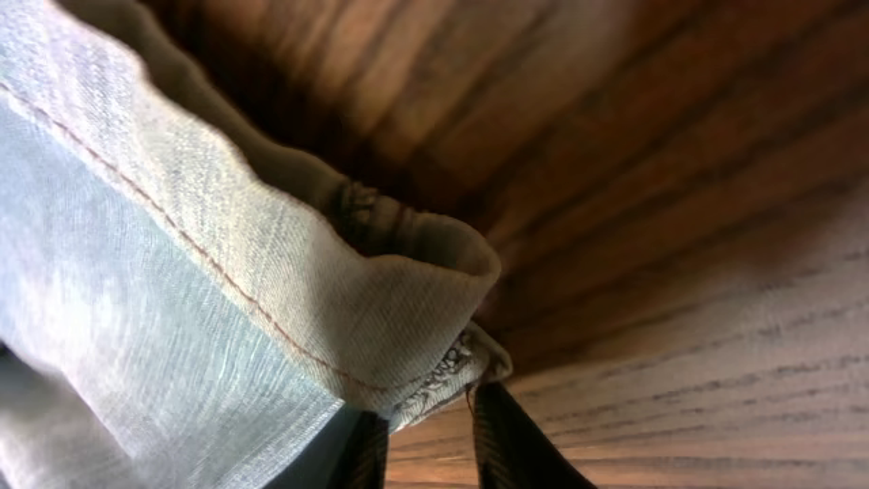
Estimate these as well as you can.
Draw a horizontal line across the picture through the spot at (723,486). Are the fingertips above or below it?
Above.
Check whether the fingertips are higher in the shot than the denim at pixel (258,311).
No.
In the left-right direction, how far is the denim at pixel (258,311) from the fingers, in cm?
Left: 3.9 centimetres.
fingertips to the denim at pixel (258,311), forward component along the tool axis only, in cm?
1.2 centimetres.
